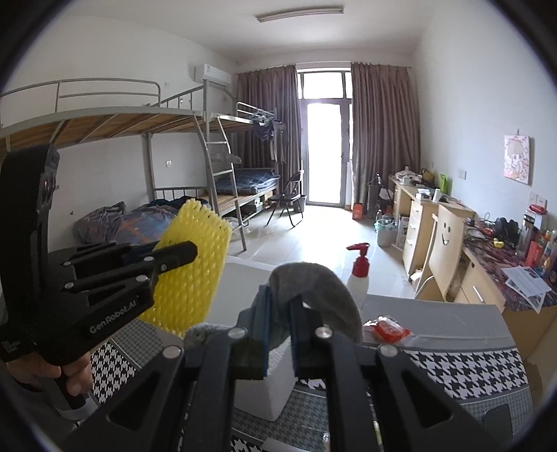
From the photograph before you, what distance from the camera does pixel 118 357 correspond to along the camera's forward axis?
284 millimetres

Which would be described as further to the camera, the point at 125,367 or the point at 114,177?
the point at 114,177

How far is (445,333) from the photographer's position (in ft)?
1.049

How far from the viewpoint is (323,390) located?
26.6cm

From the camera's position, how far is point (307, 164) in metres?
3.684

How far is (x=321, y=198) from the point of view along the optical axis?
385.9 centimetres

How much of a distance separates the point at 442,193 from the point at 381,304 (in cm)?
220.3

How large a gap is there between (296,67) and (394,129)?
2035 millimetres

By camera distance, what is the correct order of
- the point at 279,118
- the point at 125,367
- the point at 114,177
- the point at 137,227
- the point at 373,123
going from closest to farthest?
the point at 125,367 → the point at 137,227 → the point at 114,177 → the point at 373,123 → the point at 279,118

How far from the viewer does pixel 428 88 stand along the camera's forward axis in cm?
188.5

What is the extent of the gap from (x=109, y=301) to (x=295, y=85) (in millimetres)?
4020

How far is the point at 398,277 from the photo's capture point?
178.4 cm

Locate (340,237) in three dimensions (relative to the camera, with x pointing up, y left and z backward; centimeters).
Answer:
(-0.8, -77.8, -264.0)

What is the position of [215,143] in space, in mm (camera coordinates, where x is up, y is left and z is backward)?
(865, 586, -1768)

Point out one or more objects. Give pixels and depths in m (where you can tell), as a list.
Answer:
- red packet [386,328]: 0.350 m
- chair [445,251]: 0.877 m
- houndstooth-covered table [452,368]
- red pump [358,274]: 0.311 m
- grey cloth [313,288]: 0.105 m
- foam box [264,392]: 0.169 m

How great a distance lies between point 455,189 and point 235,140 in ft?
12.167

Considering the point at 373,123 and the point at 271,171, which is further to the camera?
the point at 271,171

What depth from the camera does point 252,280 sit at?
325 millimetres
